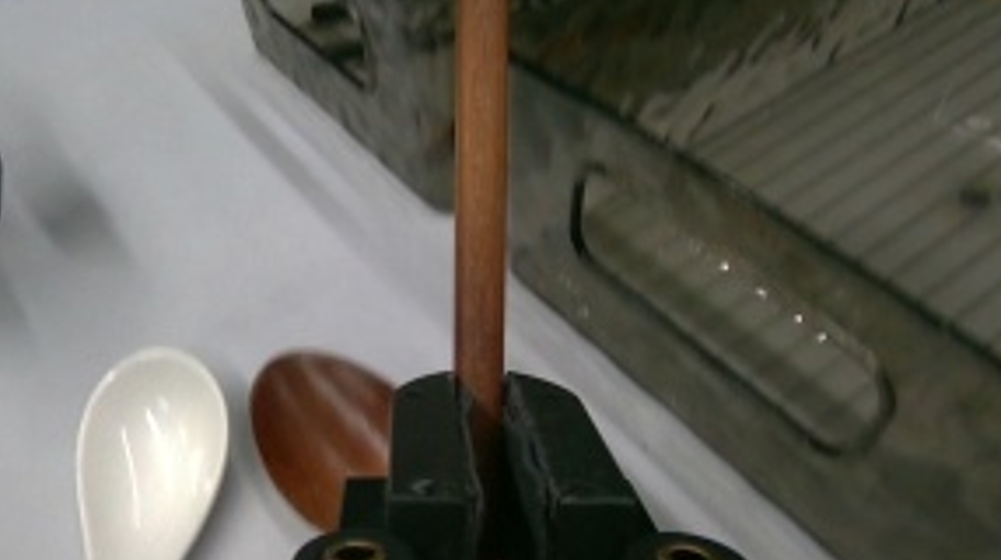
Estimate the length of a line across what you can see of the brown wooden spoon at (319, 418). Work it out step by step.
True size: about 4.5 cm
Opposite edges: (313, 522), (324, 354)
Size in pixels = sqrt((324 - 313)^2 + (522 - 354)^2) = 168 px
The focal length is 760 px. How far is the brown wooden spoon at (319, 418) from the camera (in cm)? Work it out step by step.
Distance = focal length * true size / size in pixels = 760 * 4.5 / 168 = 20.4 cm
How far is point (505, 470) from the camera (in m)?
0.092
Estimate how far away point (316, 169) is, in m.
0.285
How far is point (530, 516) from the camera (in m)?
0.078
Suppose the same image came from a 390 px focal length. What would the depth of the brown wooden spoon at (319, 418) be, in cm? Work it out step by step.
Distance = focal length * true size / size in pixels = 390 * 4.5 / 168 = 10.4 cm
